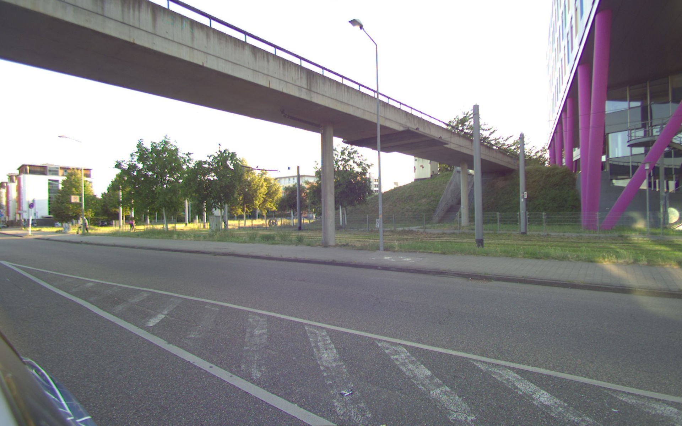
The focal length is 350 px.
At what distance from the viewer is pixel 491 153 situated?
3220 cm

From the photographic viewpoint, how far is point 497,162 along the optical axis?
110ft

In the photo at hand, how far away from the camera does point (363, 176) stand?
34.2 m

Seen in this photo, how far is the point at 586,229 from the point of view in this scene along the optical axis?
2431 centimetres

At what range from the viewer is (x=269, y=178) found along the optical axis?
199 feet

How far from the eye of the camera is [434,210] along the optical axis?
38862mm

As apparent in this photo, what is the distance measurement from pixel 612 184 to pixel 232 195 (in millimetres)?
31922

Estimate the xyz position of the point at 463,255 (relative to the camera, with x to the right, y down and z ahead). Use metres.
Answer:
(4.44, 1.48, 12.34)

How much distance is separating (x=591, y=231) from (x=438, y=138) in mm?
11238

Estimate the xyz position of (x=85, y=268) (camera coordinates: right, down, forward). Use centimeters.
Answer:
(-770, 170, 1089)

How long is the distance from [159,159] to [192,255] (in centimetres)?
1597

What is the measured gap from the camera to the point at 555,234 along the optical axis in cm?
2112

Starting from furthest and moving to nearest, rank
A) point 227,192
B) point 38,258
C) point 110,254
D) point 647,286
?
point 227,192 > point 110,254 > point 38,258 > point 647,286

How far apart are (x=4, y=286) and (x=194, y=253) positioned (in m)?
8.04

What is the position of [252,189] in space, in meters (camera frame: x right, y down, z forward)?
(-12.86, -3.37, 54.76)

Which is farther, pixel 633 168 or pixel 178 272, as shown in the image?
pixel 633 168

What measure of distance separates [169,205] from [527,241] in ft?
80.8

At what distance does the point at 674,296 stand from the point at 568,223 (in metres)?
26.0

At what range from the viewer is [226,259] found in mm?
13782

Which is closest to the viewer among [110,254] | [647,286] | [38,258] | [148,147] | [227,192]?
[647,286]

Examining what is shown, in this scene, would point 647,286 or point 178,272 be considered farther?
point 178,272

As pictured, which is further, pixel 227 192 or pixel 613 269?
pixel 227 192

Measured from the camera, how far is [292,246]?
17.3 m
